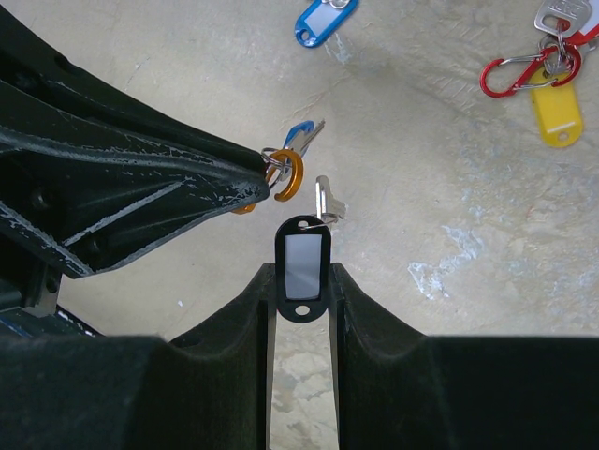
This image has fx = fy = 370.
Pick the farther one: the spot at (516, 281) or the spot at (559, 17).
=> spot at (516, 281)
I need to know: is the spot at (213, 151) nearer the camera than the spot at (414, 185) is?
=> yes
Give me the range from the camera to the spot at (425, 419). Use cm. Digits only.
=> 4.1
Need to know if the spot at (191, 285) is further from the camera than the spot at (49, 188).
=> yes
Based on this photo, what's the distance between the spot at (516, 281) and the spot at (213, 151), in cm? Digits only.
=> 22.6
